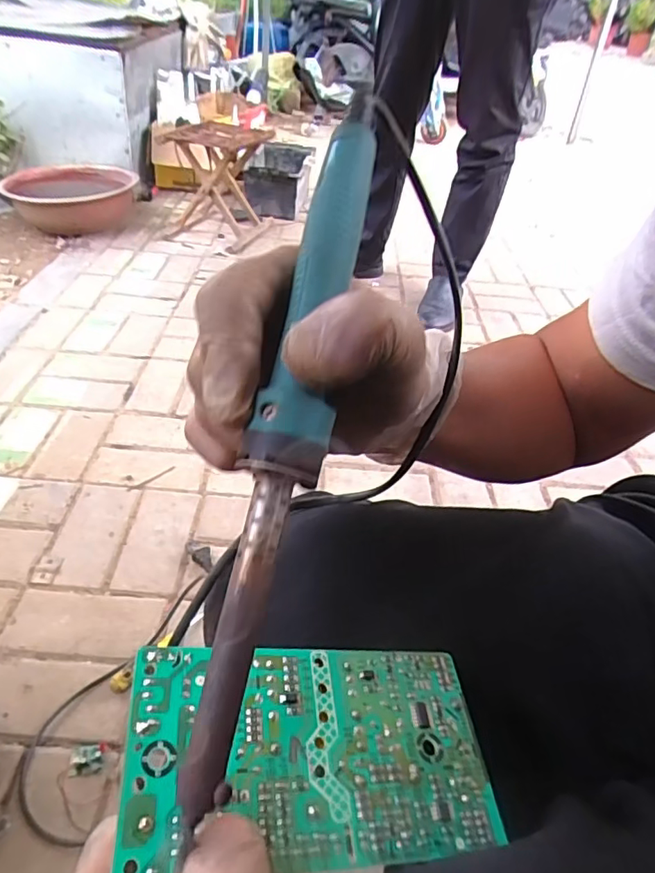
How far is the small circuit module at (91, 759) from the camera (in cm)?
59.0
